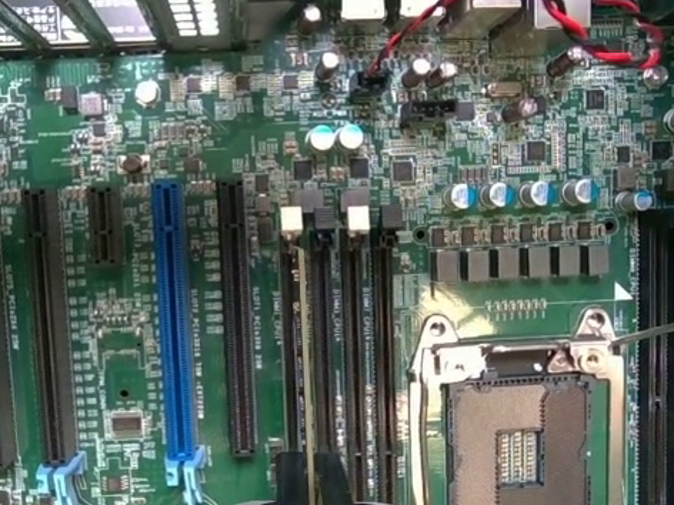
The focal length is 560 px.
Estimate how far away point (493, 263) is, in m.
0.188
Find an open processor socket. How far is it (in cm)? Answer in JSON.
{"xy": [521, 437], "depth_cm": 19.5}
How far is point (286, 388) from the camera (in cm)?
19.2
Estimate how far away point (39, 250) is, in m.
0.184
